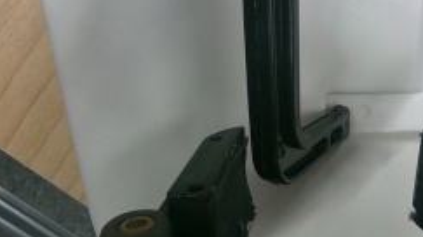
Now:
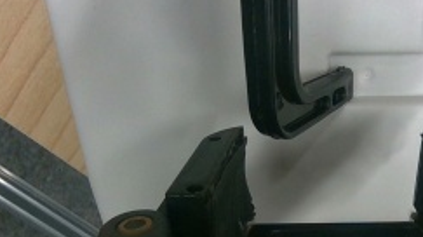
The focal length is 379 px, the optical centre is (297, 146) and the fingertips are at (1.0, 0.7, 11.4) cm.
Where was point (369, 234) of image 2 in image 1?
out of view
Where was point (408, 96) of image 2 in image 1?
[404, 131]
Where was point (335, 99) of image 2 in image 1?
[333, 139]
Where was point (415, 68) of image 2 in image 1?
[410, 105]
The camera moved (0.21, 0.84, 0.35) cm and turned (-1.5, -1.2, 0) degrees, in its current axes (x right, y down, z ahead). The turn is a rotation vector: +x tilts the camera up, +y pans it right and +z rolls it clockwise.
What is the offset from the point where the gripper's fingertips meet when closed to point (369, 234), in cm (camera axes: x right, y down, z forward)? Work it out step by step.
Match in image 1: out of view, so can't triangulate
Depth ≈ 14.0 cm
Right of the camera = (x − centre x) × depth / focal length = (369 − 297) × 14.0 / 379 = 2.7 cm
Down from the camera = (y − centre y) × depth / focal length = (234 − 146) × 14.0 / 379 = 3.3 cm
From the fingertips = (right, down, depth) − fingertips = (2.7, 3.3, 14.0) − (1.0, 0.7, 11.4) = (1.7, 2.6, 2.6) cm
Would closing now pinch that exact spot? no
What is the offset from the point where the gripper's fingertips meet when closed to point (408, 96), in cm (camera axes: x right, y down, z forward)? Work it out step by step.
Match in image 1: (404, 131)
Lens distortion: small
Corrected for the turn = (404, 131) rotated by (1.5, 1.2, 0) degrees = (413, 121)
Parallax in y = 121 − 96 = 25 px
Pixels from centre = 121 − 146 = -25 px
Depth = (focal length × move down − pixels from centre × move ahead) / parallax = (379 × 0.84 − (-25) × 0.35) / 25 = (318.36 − (-8.75)) / 25 = 327.11 / 25 = 13.1 cm
Right of the camera = (x − centre x) × depth / focal length = (408 − 297) × 13.1 / 379 = 3.8 cm
Down from the camera = (y − centre y) × depth / focal length = (96 − 146) × 13.1 / 379 = -1.7 cm
From the fingertips = (right, down, depth) − fingertips = (3.8, -1.7, 13.1) − (1.0, 0.7, 11.4) = (2.8, -2.4, 1.7) cm
Would closing now pinch that exact spot? no
